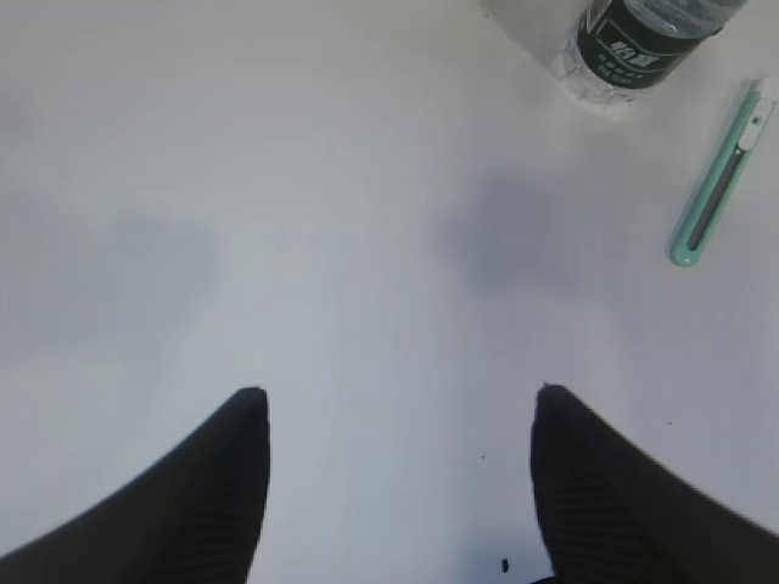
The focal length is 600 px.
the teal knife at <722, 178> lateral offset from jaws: Right 19.0 cm.
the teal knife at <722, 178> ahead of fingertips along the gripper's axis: 24.9 cm.
